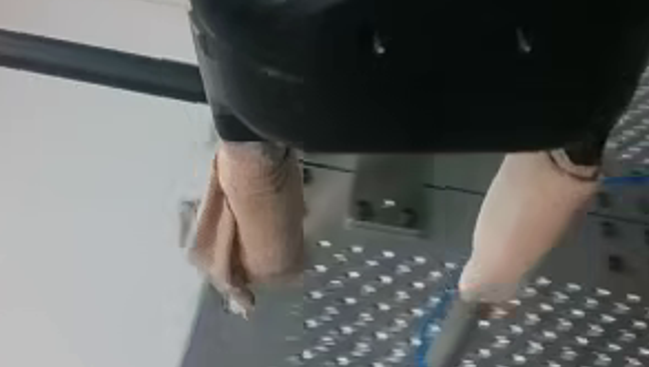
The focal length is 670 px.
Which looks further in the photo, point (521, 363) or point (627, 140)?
point (627, 140)

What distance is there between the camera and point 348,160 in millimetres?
467

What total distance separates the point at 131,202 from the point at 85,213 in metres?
0.081

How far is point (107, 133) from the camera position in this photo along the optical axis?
53.67 inches

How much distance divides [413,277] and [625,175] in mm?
206

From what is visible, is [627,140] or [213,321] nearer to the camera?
[213,321]

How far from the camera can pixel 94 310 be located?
1.086m

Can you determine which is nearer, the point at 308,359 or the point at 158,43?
the point at 308,359

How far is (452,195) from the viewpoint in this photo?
0.460 m

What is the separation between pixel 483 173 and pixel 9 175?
1.042m

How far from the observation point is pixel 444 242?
16.91 inches

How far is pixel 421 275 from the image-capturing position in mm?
408

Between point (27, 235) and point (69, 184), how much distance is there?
12.9 centimetres

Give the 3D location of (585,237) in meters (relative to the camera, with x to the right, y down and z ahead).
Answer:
(0.177, 0.037, 0.448)

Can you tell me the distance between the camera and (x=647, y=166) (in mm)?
510

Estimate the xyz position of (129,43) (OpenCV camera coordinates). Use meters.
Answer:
(-0.453, -0.327, 1.614)

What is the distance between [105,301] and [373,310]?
0.819 m

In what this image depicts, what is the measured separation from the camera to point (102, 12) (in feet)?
5.502

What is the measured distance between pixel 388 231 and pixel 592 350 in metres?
0.141

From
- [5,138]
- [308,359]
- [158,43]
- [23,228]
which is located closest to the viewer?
[308,359]

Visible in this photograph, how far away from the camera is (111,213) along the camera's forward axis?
1.225m

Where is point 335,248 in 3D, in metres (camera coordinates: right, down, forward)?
(0.007, 0.040, 0.414)

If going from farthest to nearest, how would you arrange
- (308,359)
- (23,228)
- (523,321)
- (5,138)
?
(5,138)
(23,228)
(523,321)
(308,359)
